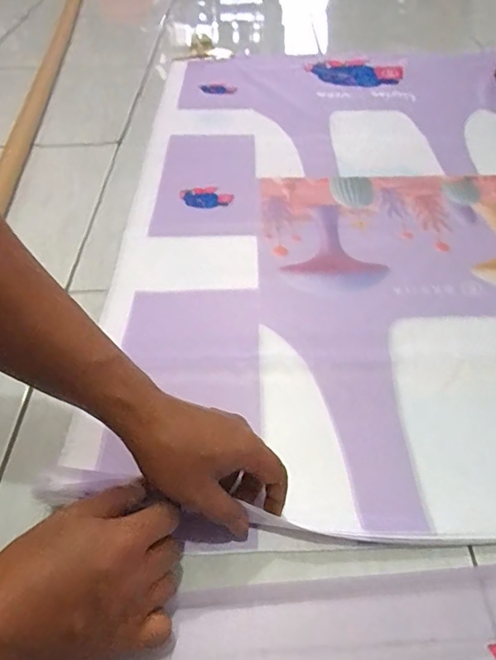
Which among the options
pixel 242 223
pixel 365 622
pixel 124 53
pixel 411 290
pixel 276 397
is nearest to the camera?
pixel 365 622

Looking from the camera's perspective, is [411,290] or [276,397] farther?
[411,290]

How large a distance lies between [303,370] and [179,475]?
207 millimetres

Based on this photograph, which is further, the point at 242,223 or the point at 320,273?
the point at 242,223

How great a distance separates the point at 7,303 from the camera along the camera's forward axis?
1.004ft

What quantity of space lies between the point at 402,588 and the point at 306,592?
0.236ft

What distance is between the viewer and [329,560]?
14.50 inches

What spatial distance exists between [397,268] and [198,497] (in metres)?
0.422

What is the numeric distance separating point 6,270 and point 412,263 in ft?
1.610

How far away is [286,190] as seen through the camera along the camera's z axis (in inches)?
29.91

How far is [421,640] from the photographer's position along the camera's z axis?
1.061 ft

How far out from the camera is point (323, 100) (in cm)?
100.4

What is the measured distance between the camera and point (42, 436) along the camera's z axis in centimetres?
48.1

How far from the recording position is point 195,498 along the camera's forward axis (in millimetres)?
338

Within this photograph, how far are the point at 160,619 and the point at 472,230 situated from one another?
61.6cm

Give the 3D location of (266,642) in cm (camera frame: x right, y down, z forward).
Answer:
(1.3, 22.1, 33.0)

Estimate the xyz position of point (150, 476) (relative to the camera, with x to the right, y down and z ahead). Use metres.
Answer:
(-0.067, 0.103, 0.338)

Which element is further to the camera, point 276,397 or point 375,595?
point 276,397

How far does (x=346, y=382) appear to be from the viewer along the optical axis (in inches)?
19.37

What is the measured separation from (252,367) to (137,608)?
25.9 cm

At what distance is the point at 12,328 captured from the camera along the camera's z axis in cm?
30.8

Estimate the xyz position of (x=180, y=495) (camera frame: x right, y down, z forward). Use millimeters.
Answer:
(-46, 116, 337)

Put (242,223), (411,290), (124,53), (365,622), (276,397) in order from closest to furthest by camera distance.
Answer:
(365,622) → (276,397) → (411,290) → (242,223) → (124,53)
